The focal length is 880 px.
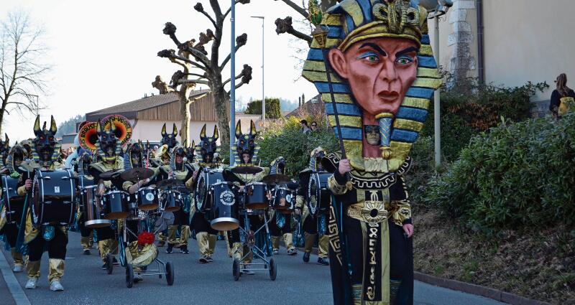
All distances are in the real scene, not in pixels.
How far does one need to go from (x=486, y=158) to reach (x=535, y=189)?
49.7 inches

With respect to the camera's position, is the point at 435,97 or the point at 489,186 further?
the point at 435,97

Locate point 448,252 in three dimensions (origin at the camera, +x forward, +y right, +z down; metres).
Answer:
(12.96, 2.39, 1.48)

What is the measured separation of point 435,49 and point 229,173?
17.9 feet

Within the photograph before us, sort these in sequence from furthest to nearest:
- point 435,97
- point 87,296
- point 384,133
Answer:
1. point 435,97
2. point 87,296
3. point 384,133

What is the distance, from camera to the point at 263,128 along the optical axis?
33969mm

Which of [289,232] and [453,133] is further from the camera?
[453,133]

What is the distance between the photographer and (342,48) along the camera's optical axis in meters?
7.50

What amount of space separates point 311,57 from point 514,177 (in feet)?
18.4

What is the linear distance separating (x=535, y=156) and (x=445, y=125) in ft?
26.7

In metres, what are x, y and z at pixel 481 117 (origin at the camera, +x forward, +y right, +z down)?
(19.97, 4.41, -0.80)

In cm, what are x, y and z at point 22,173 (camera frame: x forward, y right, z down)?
(1232, -372, 29)

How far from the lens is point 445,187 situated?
1409 centimetres

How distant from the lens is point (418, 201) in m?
16.0

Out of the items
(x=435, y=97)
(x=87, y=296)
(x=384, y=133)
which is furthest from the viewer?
(x=435, y=97)

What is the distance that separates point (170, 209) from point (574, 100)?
6944mm

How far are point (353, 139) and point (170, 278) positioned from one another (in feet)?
18.9

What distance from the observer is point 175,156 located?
54.8 ft

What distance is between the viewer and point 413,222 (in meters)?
14.9

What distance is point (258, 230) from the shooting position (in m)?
13.3

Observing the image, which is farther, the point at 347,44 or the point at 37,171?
the point at 37,171

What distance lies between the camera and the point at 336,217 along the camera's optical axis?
24.1 ft

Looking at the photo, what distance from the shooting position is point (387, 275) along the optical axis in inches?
283
